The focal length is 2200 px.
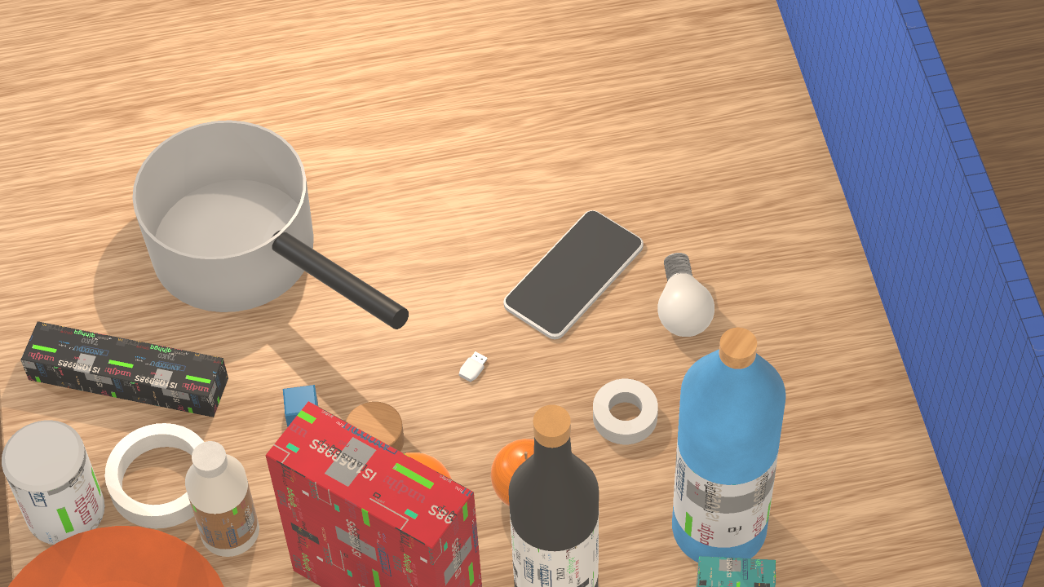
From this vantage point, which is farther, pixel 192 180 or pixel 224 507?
pixel 192 180

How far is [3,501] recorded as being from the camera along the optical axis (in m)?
3.151

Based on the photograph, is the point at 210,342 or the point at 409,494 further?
the point at 210,342

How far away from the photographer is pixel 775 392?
1823 mm

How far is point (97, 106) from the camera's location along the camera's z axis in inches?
91.95

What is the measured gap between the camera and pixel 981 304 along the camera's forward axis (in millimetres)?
1842

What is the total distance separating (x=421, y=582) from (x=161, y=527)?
0.314 m

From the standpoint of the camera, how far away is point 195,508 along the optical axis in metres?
1.969

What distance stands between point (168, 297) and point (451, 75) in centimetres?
39.6

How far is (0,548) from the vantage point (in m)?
3.109

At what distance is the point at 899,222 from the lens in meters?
2.055

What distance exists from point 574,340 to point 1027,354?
53.8 cm

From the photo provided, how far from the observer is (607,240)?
2211mm

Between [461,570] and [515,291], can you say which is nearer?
[461,570]

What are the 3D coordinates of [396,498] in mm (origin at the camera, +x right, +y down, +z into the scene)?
(-103, 169, 1817)

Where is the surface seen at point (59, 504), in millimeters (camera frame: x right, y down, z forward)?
(-415, 189, 1977)

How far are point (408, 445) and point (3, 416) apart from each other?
0.394 m
